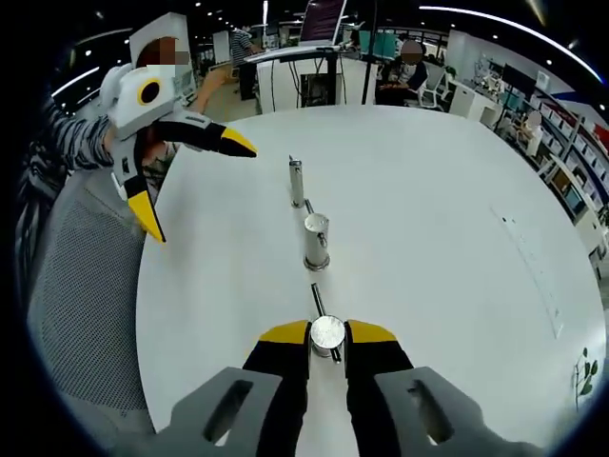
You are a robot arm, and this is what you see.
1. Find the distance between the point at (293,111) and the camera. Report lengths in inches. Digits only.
17.8
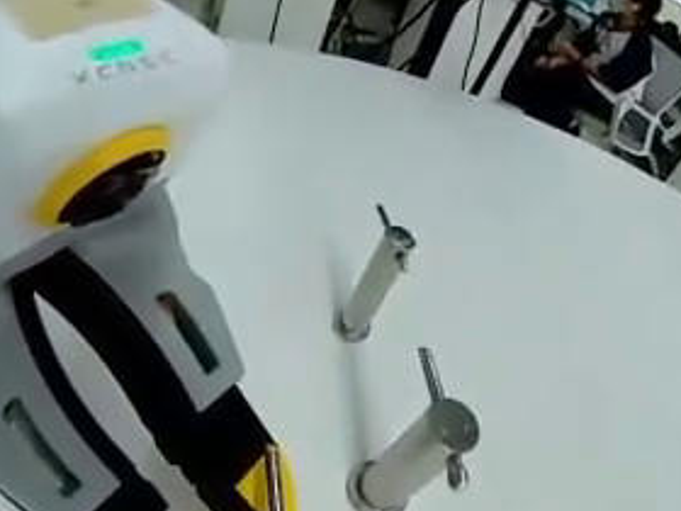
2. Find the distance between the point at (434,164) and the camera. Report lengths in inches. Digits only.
15.9
